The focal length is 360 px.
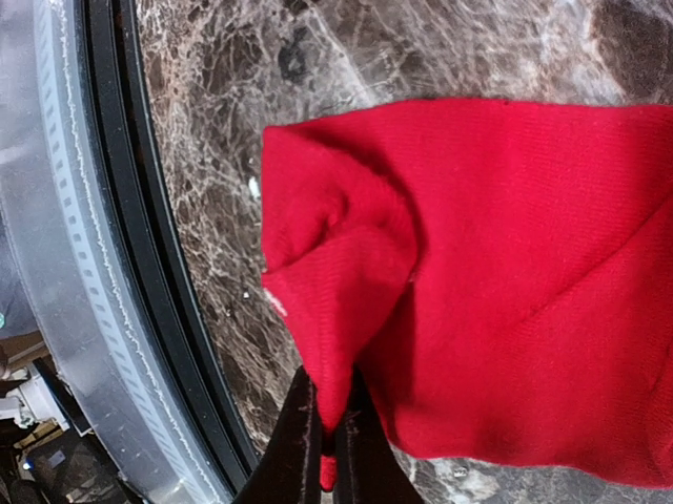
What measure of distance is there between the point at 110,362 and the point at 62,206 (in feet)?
0.370

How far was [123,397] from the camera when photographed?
0.761 ft

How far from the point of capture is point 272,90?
77mm

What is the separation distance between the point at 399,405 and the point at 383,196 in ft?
0.162

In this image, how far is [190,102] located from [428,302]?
0.272 ft

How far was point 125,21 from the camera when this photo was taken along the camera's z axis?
9.9 centimetres

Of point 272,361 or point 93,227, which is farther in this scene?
point 93,227

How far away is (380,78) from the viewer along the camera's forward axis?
0.207 feet

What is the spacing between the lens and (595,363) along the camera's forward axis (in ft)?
0.164

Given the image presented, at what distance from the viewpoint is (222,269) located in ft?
0.355

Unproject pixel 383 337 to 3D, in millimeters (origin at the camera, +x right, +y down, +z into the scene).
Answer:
(12, 18, 75)

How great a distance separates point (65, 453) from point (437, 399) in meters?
1.783

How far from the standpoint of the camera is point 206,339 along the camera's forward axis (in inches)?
5.09

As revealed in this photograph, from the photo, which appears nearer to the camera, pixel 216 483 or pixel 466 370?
pixel 466 370

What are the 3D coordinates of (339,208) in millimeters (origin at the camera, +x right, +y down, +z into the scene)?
(2, -8, 67)

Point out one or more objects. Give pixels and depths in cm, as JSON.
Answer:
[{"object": "red socks", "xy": [505, 284], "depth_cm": 5.8}]

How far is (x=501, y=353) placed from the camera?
62 mm

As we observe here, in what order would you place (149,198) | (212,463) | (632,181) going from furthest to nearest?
(212,463) > (149,198) > (632,181)
